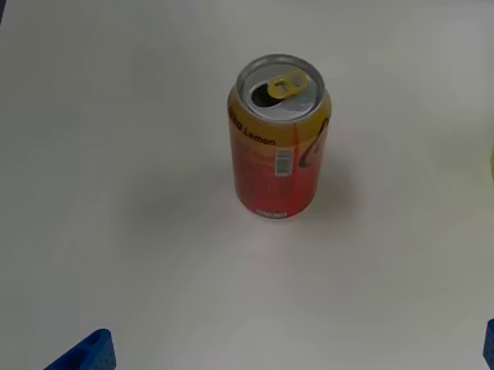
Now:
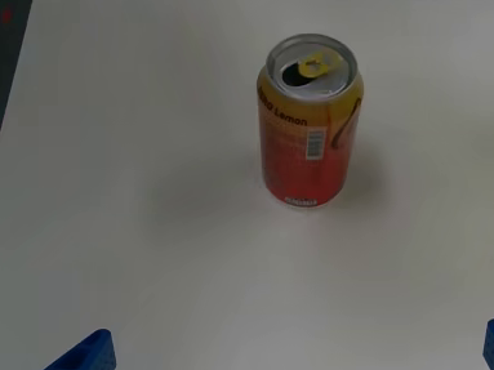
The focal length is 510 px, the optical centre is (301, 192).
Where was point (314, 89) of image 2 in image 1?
[282, 110]
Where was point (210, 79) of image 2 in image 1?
[185, 90]
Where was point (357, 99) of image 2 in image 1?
[325, 119]
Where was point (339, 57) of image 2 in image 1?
[307, 77]
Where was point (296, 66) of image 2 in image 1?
[264, 87]
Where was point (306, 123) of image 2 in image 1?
[274, 143]
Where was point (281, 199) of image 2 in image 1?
[253, 211]
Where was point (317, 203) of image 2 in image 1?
[288, 215]
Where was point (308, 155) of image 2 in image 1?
[278, 172]
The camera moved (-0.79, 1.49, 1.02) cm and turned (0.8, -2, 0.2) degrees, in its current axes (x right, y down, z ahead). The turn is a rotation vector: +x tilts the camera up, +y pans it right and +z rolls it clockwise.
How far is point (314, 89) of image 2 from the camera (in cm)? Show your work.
Same point in image 1: (282, 110)
Lens distortion: small
Without the rotation = (282, 110) rotated by (-0.8, 2, -0.2) degrees = (300, 117)
Parallax in y = 117 - 89 = 28 px
Pixels from centre = 117 - 192 = -75 px
Depth = (focal length * move down - pixels from centre * move ahead) / parallax = (510 * 1.49 - (-75) * 1.02) / 28 = (759.9 - (-76.5)) / 28 = 836.4 / 28 = 29.9 cm
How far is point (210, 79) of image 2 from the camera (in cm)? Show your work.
Same point in image 1: (185, 90)
Lens distortion: small
Without the rotation = (185, 90) rotated by (-0.8, 2, -0.2) degrees = (204, 98)
Parallax in y = 98 - 79 = 19 px
Pixels from centre = 98 - 192 = -94 px
Depth = (focal length * move down - pixels from centre * move ahead) / parallax = (510 * 1.49 - (-94) * 1.02) / 19 = (759.9 - (-95.88)) / 19 = 855.78 / 19 = 45.0 cm
